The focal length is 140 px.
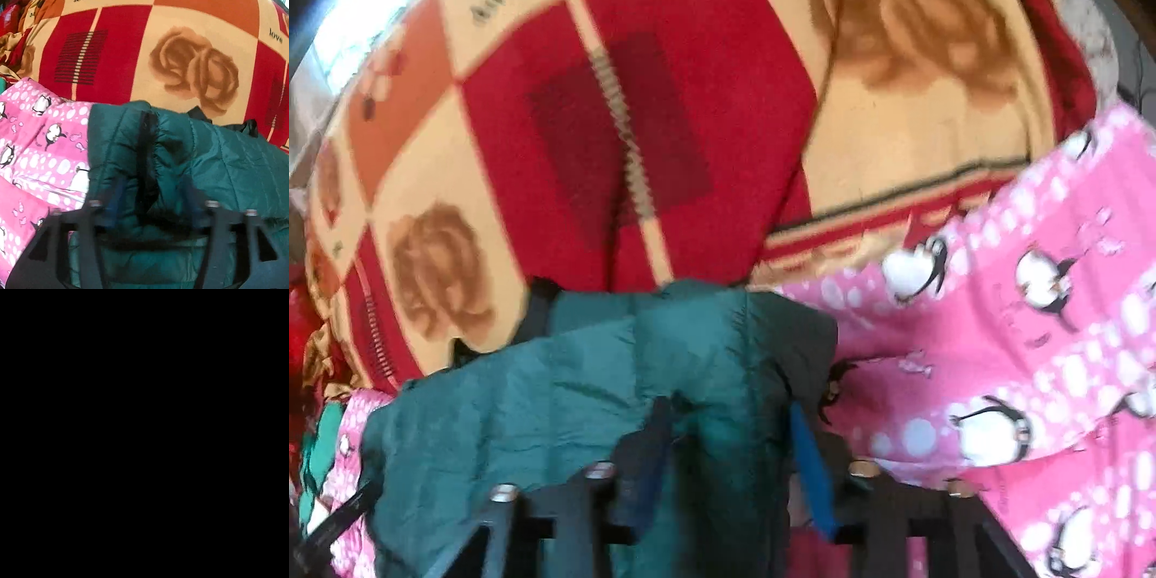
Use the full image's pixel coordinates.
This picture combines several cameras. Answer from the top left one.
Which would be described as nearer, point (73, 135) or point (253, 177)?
point (253, 177)

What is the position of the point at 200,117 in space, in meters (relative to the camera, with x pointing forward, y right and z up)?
(0.242, 0.106, 0.051)

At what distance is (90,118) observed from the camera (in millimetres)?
176

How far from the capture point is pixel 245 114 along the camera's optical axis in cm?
25.2

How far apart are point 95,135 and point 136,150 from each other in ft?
0.18

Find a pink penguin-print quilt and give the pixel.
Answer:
(32, 155)

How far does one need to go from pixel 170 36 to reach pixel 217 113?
0.628ft

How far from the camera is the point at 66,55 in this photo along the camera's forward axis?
23.7 centimetres

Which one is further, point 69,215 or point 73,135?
point 73,135

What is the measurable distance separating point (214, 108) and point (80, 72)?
0.994 feet

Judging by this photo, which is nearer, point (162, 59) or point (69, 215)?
point (69, 215)

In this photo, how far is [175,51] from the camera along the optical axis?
22.1 cm

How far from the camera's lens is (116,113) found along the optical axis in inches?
6.70

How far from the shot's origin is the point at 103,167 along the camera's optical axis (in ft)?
0.42

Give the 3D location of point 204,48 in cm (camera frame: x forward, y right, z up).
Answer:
(20.9, 11.9, 19.6)

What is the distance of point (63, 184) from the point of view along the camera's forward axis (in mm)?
153

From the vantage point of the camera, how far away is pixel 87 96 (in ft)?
0.89

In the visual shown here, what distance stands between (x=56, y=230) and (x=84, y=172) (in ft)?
0.40
